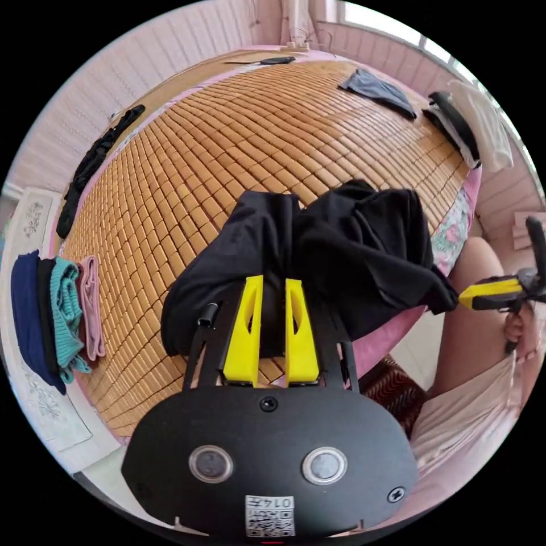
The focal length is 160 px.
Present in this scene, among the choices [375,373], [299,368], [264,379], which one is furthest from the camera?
[375,373]

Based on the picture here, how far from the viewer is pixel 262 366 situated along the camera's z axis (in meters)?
0.191

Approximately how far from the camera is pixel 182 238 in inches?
8.72

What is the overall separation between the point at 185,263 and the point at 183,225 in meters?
0.065

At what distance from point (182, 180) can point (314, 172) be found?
0.790ft

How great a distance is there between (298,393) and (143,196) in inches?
15.86

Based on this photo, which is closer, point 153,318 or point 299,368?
point 299,368

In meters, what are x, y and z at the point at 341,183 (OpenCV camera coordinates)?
(0.108, -0.153, 0.221)

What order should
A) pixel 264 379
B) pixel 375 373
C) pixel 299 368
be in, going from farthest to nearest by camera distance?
pixel 375 373, pixel 264 379, pixel 299 368

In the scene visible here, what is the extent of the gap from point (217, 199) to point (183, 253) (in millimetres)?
98

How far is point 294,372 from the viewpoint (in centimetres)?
6.2

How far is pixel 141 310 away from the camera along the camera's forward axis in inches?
8.24

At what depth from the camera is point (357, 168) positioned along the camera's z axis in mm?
227

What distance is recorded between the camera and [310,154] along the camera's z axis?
23.3 centimetres

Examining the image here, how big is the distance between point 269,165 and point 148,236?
0.808ft

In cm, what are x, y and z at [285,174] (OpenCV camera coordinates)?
(1.7, -16.7, 22.8)

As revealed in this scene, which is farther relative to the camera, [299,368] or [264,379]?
[264,379]

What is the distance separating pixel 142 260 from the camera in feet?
0.727

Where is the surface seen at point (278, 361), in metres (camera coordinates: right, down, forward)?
(0.004, 0.107, 0.191)

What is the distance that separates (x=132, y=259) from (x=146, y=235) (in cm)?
5.2

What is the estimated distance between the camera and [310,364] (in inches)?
2.56

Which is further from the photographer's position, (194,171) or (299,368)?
(194,171)

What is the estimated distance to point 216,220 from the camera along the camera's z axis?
221 mm
